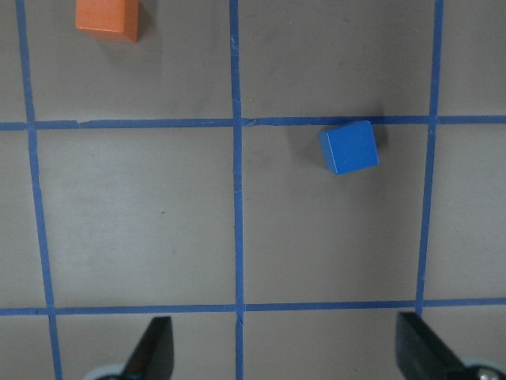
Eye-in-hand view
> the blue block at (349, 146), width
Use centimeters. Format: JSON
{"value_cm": 6}
